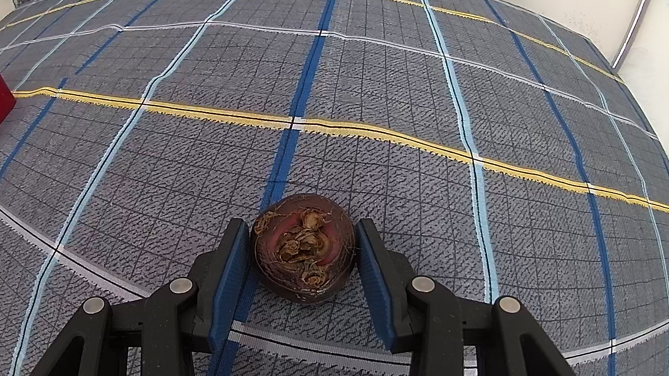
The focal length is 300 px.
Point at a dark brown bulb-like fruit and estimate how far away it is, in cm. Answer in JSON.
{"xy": [304, 262], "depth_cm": 9.7}
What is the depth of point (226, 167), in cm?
15.1
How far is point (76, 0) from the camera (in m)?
0.368
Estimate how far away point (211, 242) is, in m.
0.125
